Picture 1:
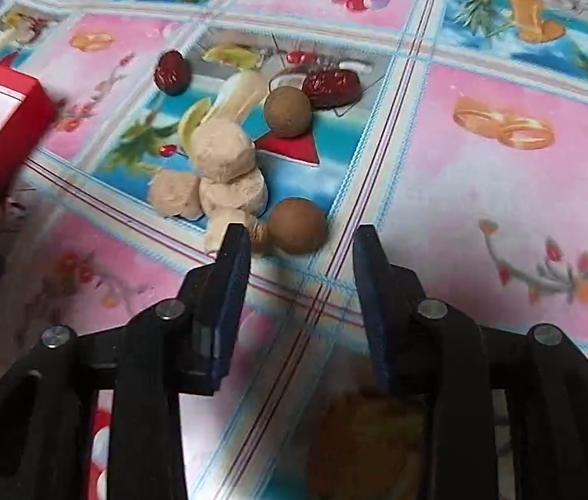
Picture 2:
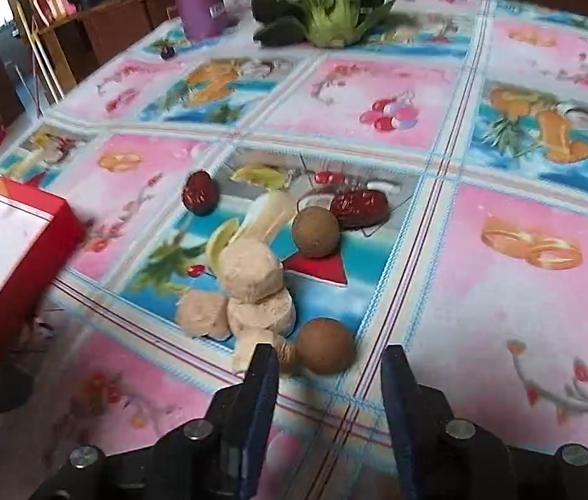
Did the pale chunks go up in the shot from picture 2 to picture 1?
yes
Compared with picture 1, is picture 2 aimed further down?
no
